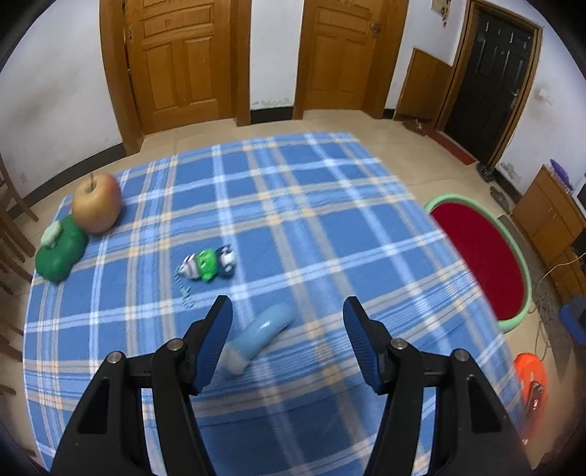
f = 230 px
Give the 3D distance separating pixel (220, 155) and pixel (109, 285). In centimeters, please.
22.6 cm
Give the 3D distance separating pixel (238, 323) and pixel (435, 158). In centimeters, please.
205.7 cm
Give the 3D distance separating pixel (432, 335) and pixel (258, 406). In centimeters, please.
15.6 cm
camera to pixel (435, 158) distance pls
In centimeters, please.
It's about 155.5 cm away.
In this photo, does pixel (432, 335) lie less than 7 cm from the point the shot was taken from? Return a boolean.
false
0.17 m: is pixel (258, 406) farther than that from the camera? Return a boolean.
false
